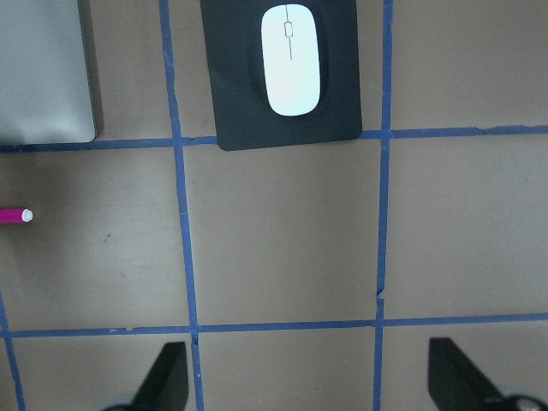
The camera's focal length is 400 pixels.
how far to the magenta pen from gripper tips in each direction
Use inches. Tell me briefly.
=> That's 12.7 inches left, 0.5 inches up and 12.0 inches forward.
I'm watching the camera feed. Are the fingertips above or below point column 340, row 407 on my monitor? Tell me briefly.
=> The fingertips appear above point column 340, row 407 in the image.
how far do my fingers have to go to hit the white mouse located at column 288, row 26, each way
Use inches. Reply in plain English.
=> 0.0 inches left, 8.4 inches up and 10.9 inches forward, relative to the hand.
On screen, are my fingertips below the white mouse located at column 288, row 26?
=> Yes.
